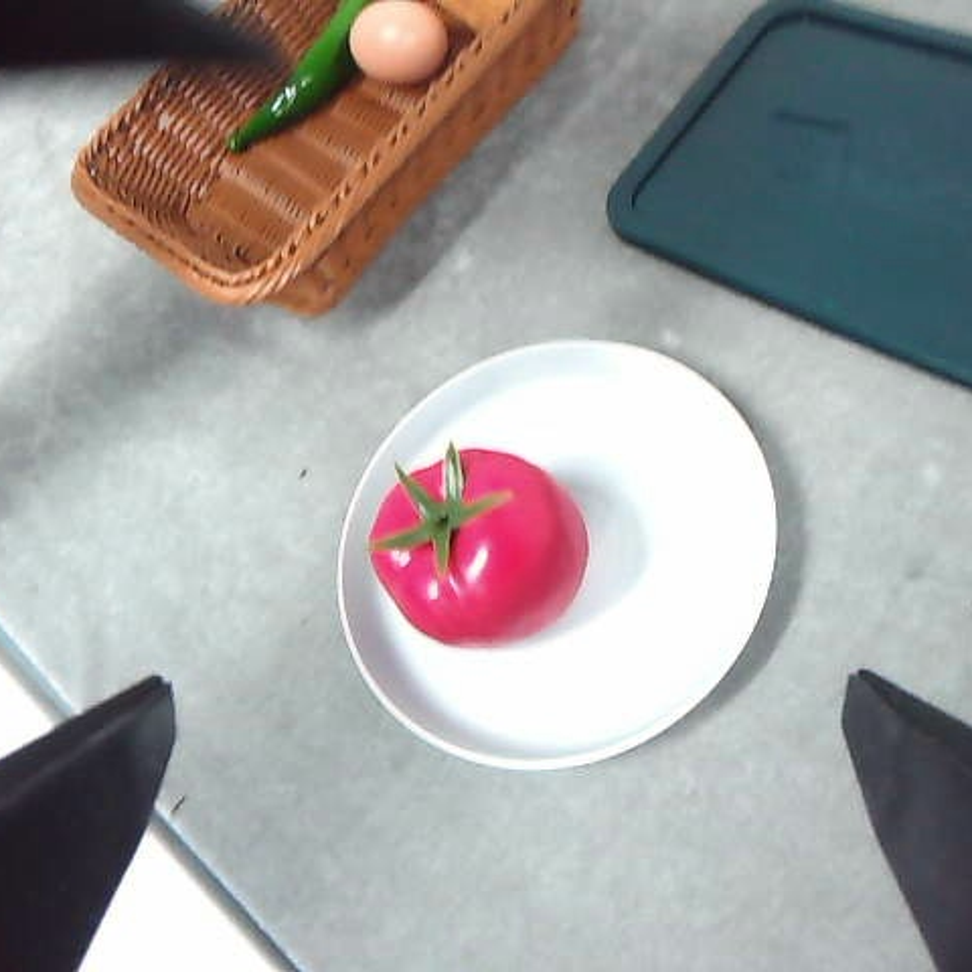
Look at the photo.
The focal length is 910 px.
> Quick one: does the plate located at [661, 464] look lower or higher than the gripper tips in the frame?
higher
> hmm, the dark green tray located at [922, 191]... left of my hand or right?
right
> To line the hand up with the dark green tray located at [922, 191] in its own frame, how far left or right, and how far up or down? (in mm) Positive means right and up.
181, 46
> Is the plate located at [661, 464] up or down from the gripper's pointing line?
down
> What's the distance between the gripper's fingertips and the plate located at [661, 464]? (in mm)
273
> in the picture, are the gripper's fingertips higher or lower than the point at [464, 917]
higher
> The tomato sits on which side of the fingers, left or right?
left
